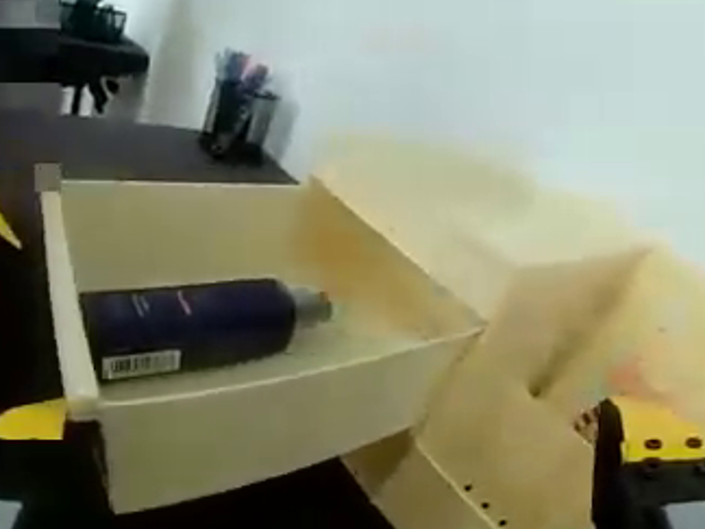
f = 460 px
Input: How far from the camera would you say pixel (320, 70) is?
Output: Pixel (320, 70) lies at roughly 56.4 centimeters from the camera.
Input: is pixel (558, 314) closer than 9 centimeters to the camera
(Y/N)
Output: N.
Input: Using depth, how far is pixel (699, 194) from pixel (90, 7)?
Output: distance from pixel (699, 194) to pixel (90, 7) is roughly 140.6 centimeters
